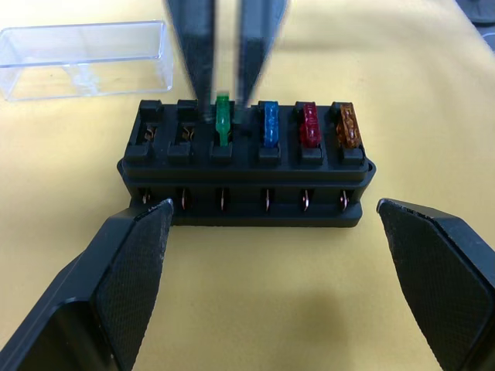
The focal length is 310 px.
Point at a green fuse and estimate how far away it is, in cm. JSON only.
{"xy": [222, 125], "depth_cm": 10.8}
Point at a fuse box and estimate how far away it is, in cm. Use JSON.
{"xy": [289, 166], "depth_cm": 11.1}
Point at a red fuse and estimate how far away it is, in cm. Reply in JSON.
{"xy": [310, 135], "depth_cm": 11.0}
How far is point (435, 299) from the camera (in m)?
0.070
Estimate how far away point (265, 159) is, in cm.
10.8
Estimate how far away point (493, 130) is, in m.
0.157
